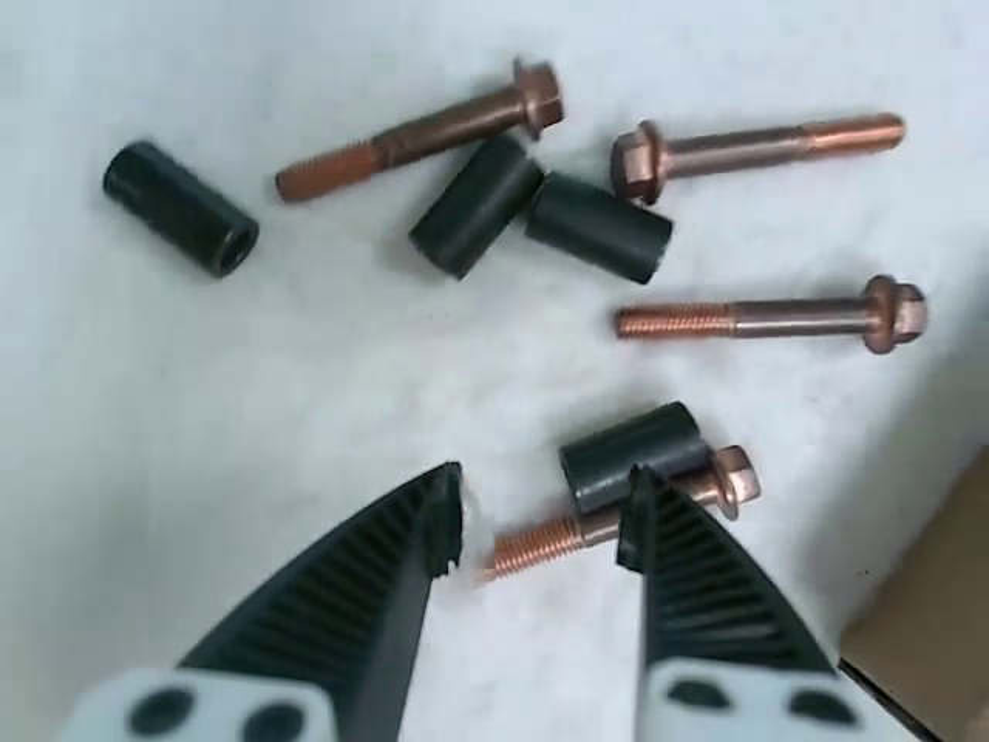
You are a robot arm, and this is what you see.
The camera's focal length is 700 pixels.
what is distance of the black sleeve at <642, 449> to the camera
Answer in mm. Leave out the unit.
168
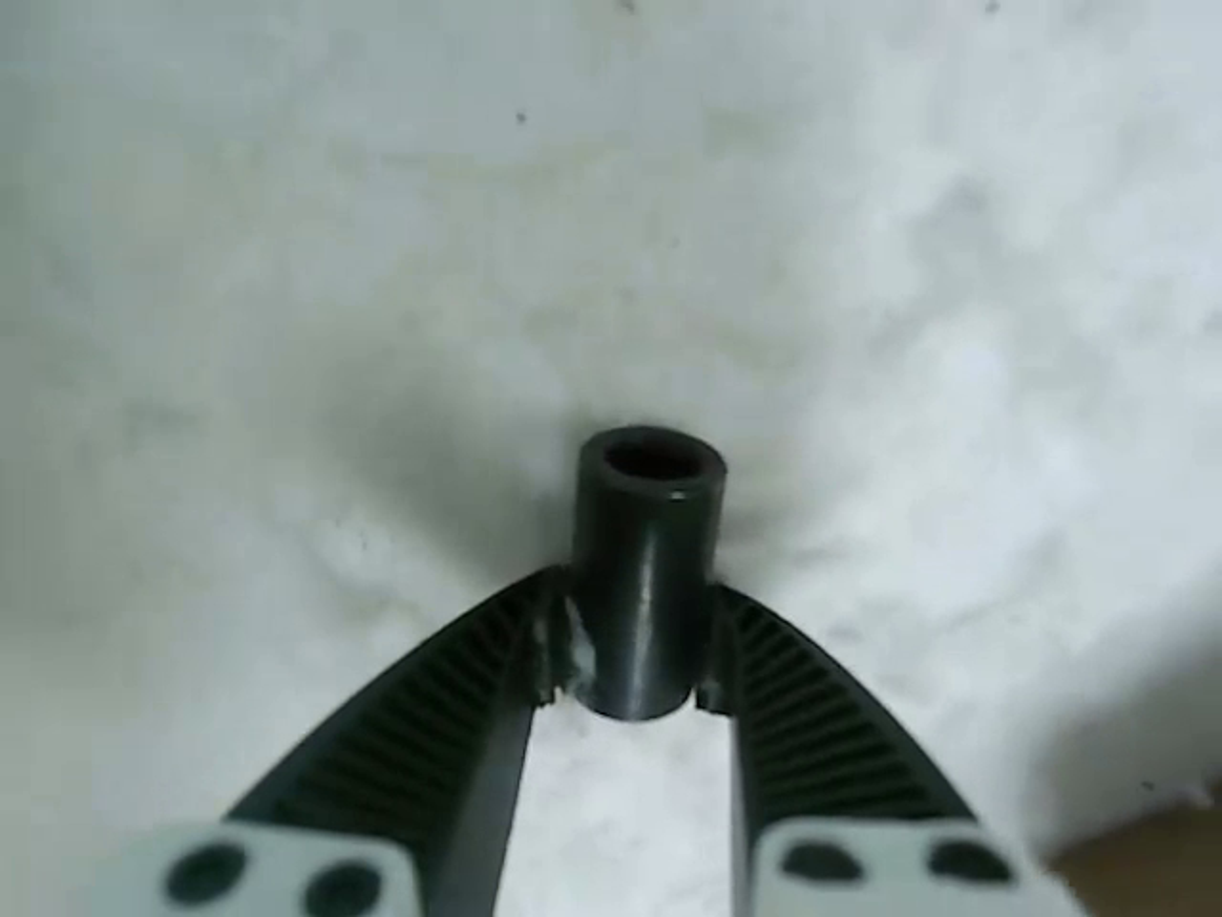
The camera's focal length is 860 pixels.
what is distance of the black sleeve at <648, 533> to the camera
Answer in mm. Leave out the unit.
97
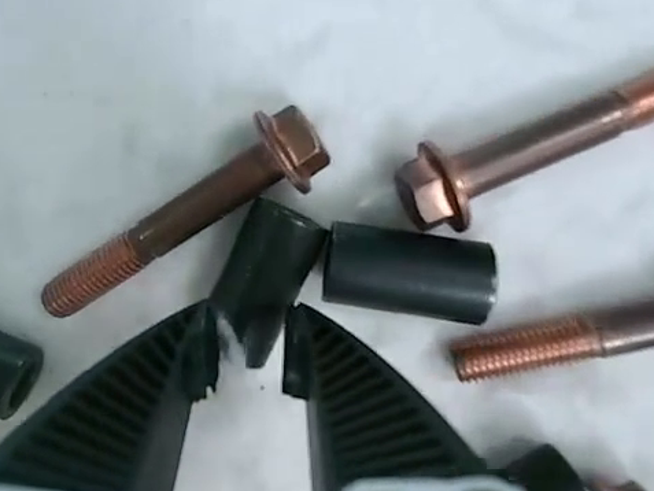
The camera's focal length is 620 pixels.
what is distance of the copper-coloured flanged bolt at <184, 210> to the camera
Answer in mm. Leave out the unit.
130
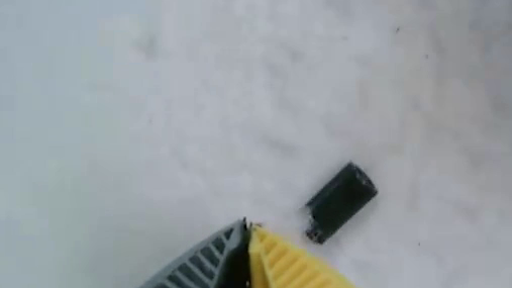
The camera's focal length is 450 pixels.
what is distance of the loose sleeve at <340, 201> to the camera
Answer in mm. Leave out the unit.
187
